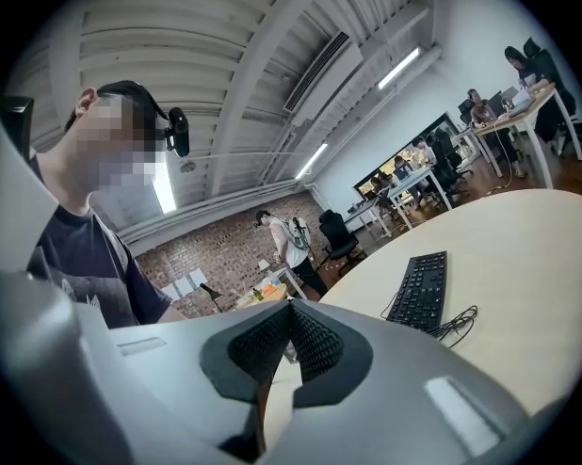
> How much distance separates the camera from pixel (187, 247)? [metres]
2.42 metres.
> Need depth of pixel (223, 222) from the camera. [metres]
3.07 metres.
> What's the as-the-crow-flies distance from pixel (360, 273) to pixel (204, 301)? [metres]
2.63 metres.
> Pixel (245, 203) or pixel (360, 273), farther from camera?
Pixel (245, 203).
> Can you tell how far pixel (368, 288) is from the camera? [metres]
0.49 metres.
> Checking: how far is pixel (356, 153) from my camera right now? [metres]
3.86 metres.
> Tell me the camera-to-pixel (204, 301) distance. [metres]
2.17 metres.
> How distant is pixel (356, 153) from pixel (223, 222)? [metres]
4.30 metres.
